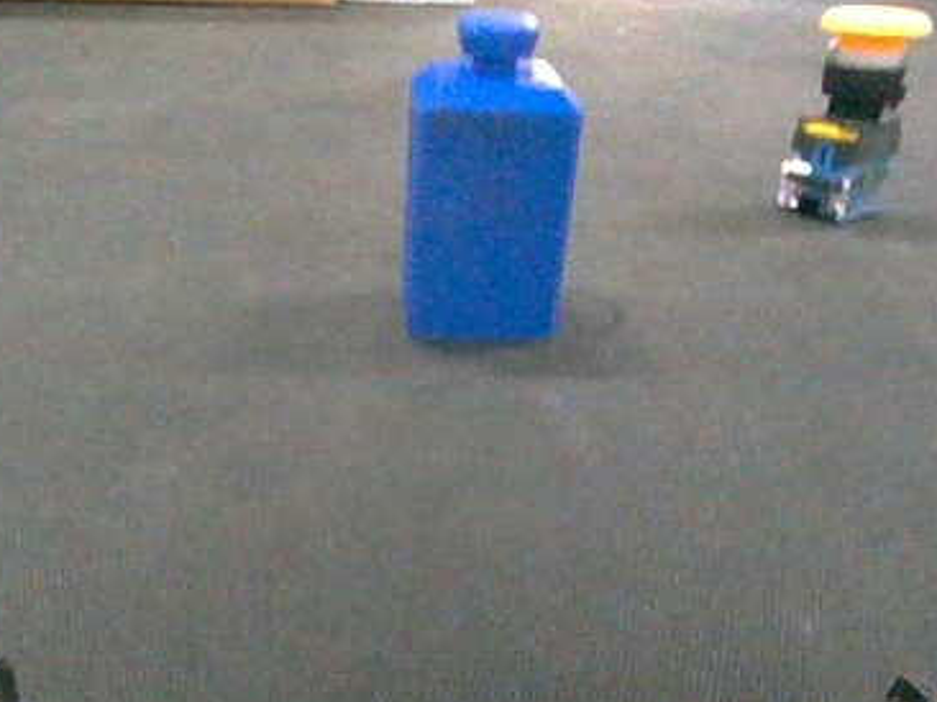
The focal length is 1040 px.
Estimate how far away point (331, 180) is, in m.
0.484
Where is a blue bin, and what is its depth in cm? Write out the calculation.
Position in the image: (497, 119)
Edge pixels: (487, 341), (501, 14)
Size in pixels = √((501 - 487)² + (341 - 14)²) = 327 px
Real size ≈ 9.4 cm
Depth = focal length × real size / size in pixels = 1040 × 9.4 / 327 = 29.9 cm
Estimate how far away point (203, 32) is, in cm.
89.2
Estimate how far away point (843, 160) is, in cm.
41.5
